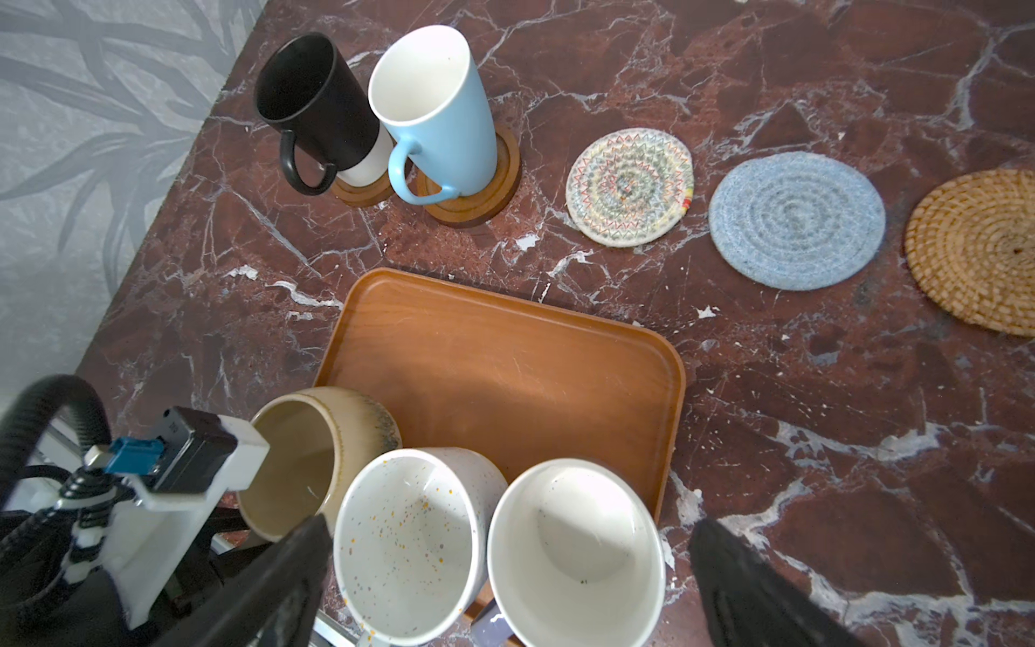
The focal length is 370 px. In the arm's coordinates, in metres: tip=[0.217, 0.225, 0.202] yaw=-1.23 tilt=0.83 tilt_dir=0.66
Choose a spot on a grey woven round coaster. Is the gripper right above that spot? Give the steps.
Grey woven round coaster: at (795, 210)
Going straight down, the gripper lands at: (580, 479)
Error right in the image ≈ 0.168 m
Error up in the image ≈ 0.177 m
Image right, in the arm's axes = (cos(yaw), sin(yaw)) = (cos(-1.23), sin(-1.23)) = (0.334, -0.942)
Image up, in the arm's axes = (-sin(yaw), cos(yaw)) = (0.942, 0.334)
Move = error right × image right + error up × image up = 0.168 × (0.334, -0.942) + 0.177 × (0.942, 0.334) = (0.223, -0.099) m
Target = tip + move = (0.217, 0.225) + (0.223, -0.099) = (0.440, 0.126) m
Distance to move = √(0.223² + (-0.099)²) = 0.244 m
Lined up (within 0.02 m)? 0.244 ≥ 0.02, so no
